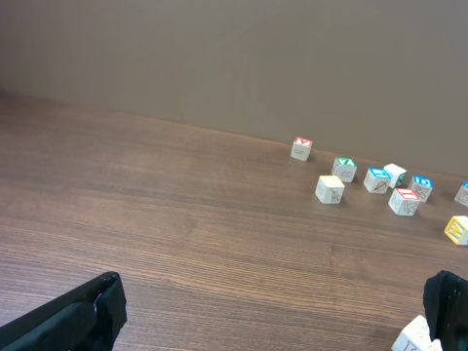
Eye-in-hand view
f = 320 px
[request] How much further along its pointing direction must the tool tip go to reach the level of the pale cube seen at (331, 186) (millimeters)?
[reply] around 330 mm
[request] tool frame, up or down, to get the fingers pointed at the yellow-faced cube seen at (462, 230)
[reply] down
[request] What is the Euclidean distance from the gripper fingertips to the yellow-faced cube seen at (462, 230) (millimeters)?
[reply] around 416 mm
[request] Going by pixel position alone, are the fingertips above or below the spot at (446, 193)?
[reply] below
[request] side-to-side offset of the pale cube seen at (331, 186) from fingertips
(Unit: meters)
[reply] 0.072 m right
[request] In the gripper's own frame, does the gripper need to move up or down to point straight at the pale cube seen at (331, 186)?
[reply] down
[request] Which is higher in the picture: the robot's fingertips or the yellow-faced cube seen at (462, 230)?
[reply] the yellow-faced cube seen at (462, 230)
